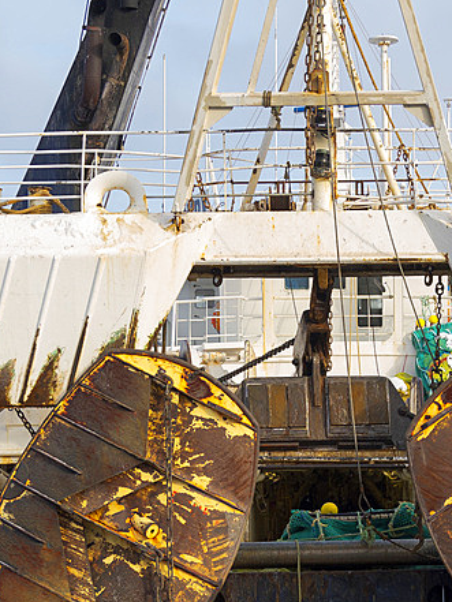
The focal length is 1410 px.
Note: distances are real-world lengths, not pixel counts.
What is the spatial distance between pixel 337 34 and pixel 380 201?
4136 mm

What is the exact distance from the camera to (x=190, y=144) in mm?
11803

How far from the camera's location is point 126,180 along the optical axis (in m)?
12.3

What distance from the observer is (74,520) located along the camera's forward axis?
29.9 feet

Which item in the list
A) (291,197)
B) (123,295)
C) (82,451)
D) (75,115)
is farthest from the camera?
(75,115)

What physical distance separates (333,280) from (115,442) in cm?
637

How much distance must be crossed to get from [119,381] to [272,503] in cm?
592

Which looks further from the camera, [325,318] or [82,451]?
[325,318]

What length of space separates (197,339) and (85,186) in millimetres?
9577

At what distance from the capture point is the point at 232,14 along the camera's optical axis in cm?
1208

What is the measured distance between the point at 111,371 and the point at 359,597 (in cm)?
273

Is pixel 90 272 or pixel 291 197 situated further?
pixel 291 197

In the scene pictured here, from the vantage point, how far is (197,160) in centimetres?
1178

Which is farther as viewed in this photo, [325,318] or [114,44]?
[114,44]

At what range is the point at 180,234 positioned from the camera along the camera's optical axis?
451 inches

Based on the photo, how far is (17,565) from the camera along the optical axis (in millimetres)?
9097

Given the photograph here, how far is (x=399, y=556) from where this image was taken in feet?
34.1

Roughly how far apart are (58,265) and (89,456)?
217 cm

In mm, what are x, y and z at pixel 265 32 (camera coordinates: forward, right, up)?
(13621, 383, 2573)

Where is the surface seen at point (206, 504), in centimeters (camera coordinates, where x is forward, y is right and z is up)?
(929, -13, -135)

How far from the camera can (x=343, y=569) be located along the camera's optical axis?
35.0 ft

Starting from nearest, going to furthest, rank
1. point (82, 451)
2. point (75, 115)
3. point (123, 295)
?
point (82, 451) → point (123, 295) → point (75, 115)

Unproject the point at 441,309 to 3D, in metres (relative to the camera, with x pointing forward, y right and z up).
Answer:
(20.33, 3.13, -0.12)
